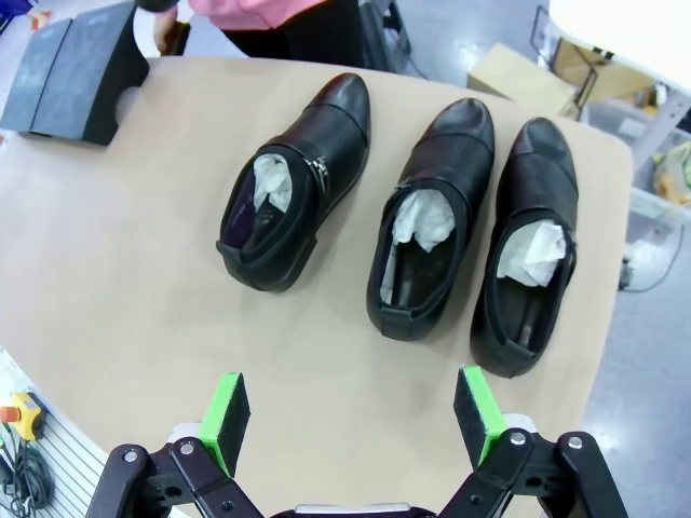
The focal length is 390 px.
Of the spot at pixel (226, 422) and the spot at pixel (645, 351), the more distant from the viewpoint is the spot at pixel (645, 351).
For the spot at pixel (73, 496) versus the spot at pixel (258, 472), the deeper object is the spot at pixel (73, 496).
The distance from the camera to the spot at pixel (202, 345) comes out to 41.2 centimeters.
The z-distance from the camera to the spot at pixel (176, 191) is 47.7 centimeters.
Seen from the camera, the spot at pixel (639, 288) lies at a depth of 115.0 centimeters.
